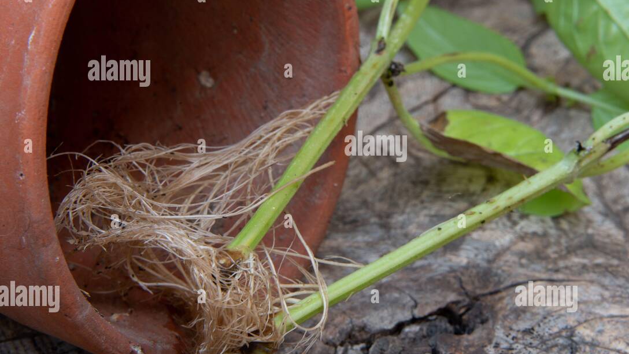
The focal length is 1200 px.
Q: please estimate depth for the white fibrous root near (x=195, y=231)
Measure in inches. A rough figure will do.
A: ~9 in.
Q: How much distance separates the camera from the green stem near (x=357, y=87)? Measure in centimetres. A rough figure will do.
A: ~26 cm.
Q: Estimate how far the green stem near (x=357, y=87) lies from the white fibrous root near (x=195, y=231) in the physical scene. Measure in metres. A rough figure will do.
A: ~0.05 m.
